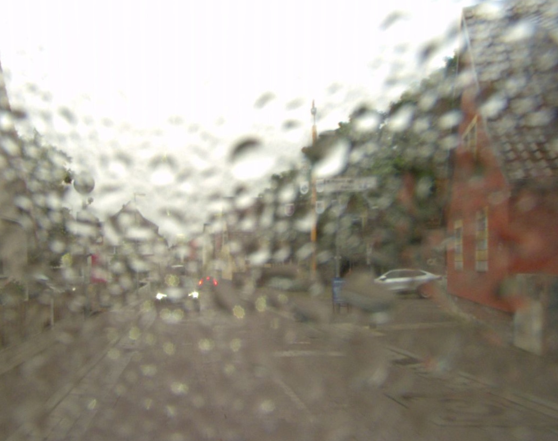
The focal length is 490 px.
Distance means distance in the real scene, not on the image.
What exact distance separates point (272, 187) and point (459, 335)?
86.4 ft

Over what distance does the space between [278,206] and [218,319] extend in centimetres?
1979

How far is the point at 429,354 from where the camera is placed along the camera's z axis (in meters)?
10.2

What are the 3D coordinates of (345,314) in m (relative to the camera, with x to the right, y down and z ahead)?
(2.36, 3.70, 19.57)

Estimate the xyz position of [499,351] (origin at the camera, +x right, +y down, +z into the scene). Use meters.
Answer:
(4.22, 2.67, 10.56)

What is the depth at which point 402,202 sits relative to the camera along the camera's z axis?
33862 mm

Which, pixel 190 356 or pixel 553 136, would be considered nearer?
pixel 190 356

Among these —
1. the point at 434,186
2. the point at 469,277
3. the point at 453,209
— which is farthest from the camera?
the point at 434,186

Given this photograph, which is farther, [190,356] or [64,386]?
[190,356]

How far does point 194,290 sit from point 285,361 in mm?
12038

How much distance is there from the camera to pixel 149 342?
1125 centimetres

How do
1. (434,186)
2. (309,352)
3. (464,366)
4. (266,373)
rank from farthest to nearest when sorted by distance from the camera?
1. (434,186)
2. (309,352)
3. (464,366)
4. (266,373)

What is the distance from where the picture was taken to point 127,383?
6.95 m

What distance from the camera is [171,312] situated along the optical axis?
778 inches

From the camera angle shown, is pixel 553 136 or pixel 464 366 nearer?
pixel 464 366

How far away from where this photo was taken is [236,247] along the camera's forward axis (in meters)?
53.3

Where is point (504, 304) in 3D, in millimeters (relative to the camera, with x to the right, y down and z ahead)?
(4094, 1658, 10198)

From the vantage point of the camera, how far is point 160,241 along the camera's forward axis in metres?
53.9

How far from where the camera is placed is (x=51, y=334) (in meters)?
8.79

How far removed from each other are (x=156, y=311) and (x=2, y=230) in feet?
35.2

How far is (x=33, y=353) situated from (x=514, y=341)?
28.4 feet

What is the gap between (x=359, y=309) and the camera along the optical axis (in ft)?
73.5

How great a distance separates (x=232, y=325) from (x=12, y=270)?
713 centimetres
